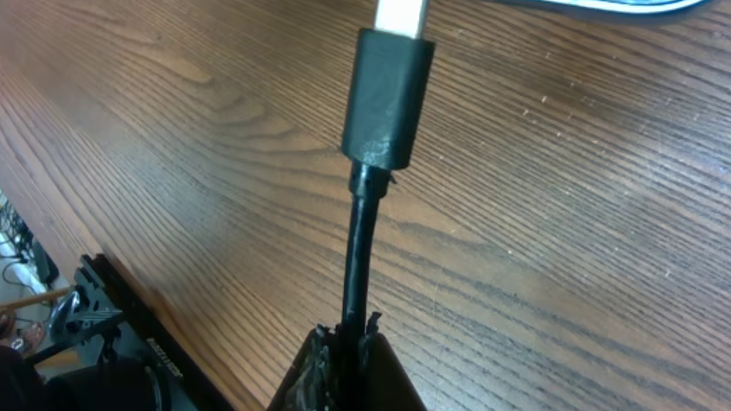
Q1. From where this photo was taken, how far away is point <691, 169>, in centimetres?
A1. 20 centimetres

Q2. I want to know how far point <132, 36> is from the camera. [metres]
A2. 0.42 metres

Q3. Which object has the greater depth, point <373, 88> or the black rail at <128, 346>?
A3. The black rail at <128, 346>

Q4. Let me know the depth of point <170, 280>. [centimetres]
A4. 38 centimetres

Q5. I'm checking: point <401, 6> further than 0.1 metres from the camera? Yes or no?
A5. No

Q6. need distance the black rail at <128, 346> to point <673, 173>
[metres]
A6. 0.38 metres

